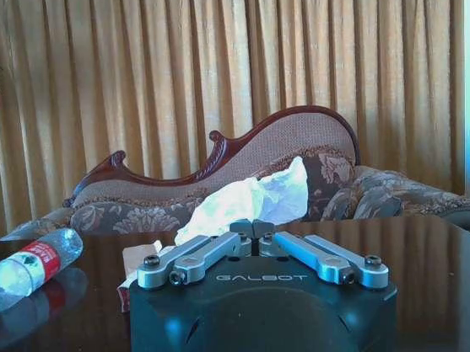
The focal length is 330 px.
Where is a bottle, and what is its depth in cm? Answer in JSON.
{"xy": [17, 275], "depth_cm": 45.9}
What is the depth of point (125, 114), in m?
2.38
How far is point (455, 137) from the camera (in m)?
2.41
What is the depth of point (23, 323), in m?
0.41
